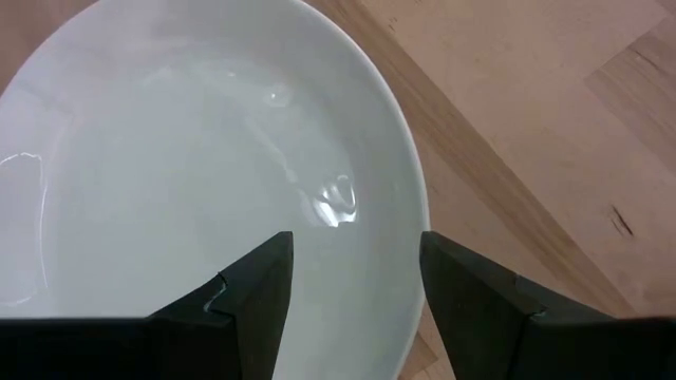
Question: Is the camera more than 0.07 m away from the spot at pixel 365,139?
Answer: yes

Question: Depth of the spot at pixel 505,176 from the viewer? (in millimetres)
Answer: Roughly 141 mm from the viewpoint.

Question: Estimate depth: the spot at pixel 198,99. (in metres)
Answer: The depth is 0.164 m.

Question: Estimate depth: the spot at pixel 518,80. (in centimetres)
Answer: It's about 14.3 cm away.

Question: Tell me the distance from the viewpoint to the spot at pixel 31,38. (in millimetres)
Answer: 209 mm or so.

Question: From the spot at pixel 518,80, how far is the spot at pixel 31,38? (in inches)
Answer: 10.8 in

